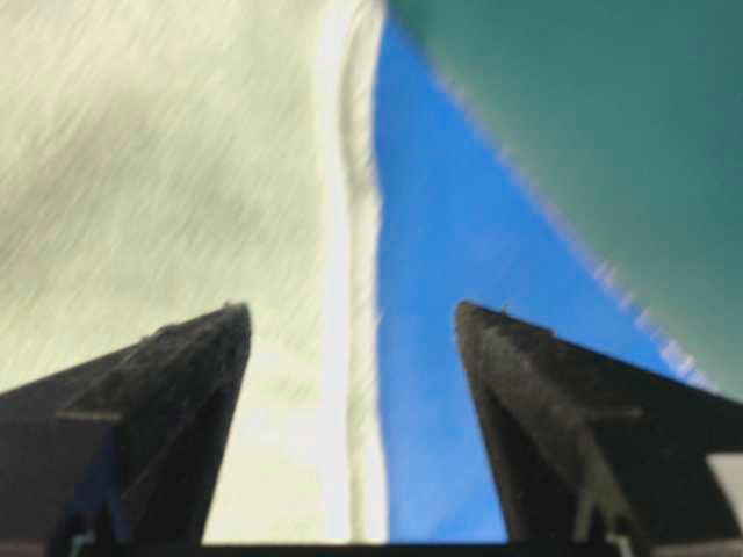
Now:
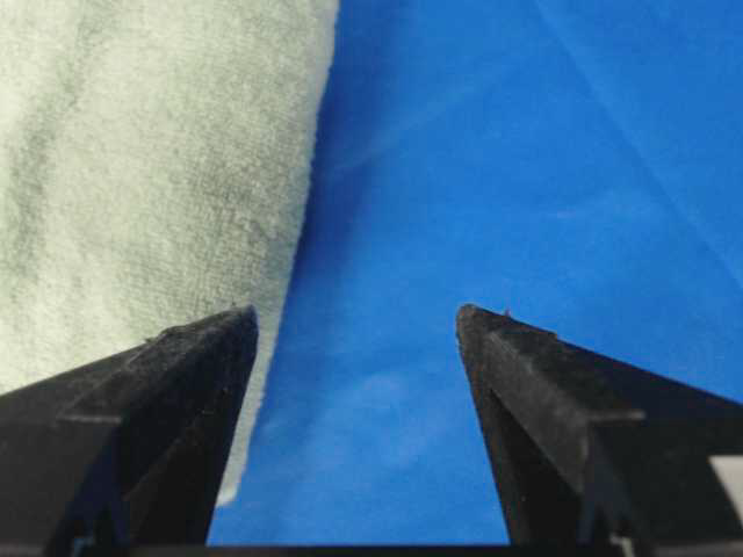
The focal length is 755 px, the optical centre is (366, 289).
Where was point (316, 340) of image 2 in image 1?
out of view
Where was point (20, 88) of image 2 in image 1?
out of view
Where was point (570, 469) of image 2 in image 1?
on the gripper
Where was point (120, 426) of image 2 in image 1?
on the gripper
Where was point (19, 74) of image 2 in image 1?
out of view
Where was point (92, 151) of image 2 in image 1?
out of view
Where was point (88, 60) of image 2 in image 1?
out of view
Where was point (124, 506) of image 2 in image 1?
on the gripper
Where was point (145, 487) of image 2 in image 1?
on the gripper
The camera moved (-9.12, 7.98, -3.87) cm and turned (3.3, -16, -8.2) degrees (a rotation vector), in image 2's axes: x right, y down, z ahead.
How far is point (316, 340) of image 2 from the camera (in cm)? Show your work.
Same point in image 1: out of view, so can't triangulate
Depth ≈ 31.8 cm
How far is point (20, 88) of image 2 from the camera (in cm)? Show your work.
Same point in image 1: out of view, so can't triangulate
Depth ≈ 27.0 cm
